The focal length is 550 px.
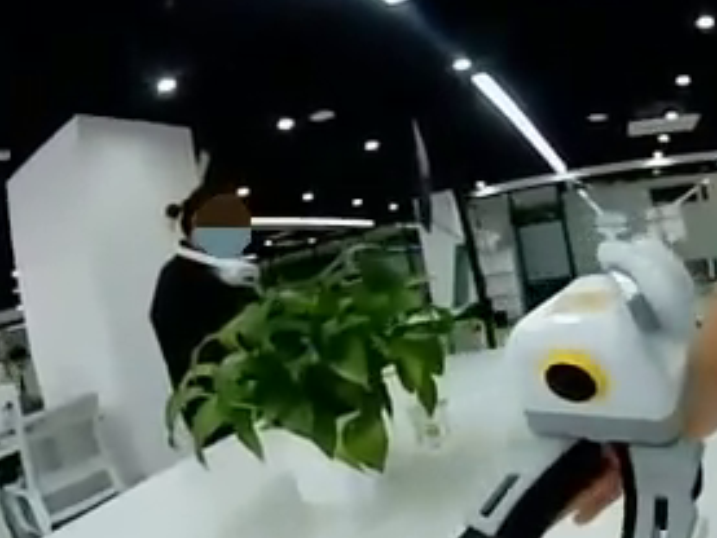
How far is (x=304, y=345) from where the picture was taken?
26.30 inches

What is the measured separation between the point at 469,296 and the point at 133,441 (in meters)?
2.030

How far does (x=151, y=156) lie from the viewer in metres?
3.516

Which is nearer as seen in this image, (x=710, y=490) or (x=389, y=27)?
(x=710, y=490)

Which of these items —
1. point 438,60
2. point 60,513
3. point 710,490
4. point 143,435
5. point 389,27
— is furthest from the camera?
point 438,60

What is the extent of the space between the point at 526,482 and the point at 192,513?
717mm

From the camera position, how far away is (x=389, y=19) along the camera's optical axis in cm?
341.4

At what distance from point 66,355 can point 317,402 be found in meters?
3.036

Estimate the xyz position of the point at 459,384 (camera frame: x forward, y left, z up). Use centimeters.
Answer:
(135.3, -25.7, -29.1)

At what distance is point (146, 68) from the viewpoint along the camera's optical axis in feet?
10.623

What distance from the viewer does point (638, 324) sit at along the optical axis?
0.641 ft

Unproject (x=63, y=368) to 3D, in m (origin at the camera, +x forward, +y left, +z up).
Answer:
(3.084, 1.889, -0.510)

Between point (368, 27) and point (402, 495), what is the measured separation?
3414 millimetres

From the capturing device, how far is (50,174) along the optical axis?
3173 mm

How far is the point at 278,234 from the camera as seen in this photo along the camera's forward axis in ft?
17.923

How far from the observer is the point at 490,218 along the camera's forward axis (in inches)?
220.41

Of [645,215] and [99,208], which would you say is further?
[645,215]

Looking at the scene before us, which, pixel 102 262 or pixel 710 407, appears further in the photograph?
pixel 102 262

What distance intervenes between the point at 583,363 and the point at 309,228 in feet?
17.987

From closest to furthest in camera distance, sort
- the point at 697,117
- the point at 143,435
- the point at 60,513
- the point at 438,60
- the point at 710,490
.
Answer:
1. the point at 710,490
2. the point at 60,513
3. the point at 143,435
4. the point at 438,60
5. the point at 697,117

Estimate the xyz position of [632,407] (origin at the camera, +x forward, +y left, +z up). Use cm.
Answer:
(19.5, -11.0, -5.2)

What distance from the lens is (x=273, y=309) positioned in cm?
74.5

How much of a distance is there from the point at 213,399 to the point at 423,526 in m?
0.300
